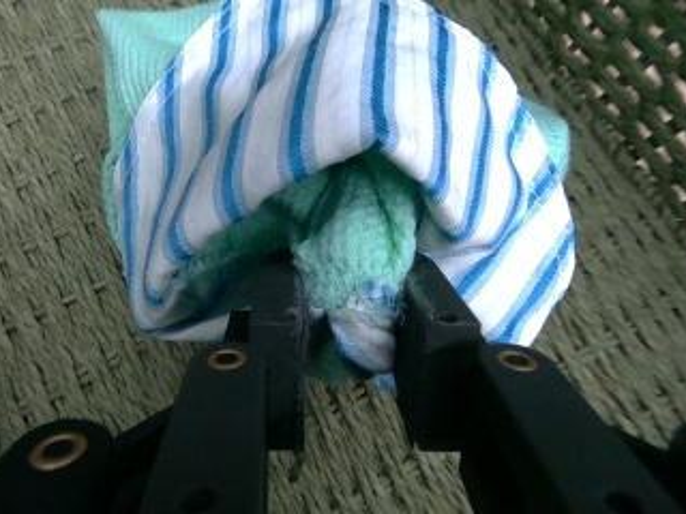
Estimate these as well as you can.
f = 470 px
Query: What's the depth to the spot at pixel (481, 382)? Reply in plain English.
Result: Maybe 0.071 m.
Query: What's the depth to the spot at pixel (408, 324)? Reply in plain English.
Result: Maybe 0.085 m.
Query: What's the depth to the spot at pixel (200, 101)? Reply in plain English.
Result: Maybe 0.088 m.
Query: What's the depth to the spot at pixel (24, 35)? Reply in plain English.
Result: Maybe 0.176 m.
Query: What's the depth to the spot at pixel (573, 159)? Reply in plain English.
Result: Maybe 0.192 m.
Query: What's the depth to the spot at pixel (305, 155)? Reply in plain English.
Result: Maybe 0.074 m.
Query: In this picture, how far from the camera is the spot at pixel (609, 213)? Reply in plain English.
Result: Looks like 0.189 m.
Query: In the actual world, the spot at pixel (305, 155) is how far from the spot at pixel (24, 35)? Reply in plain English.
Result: Roughly 0.175 m.
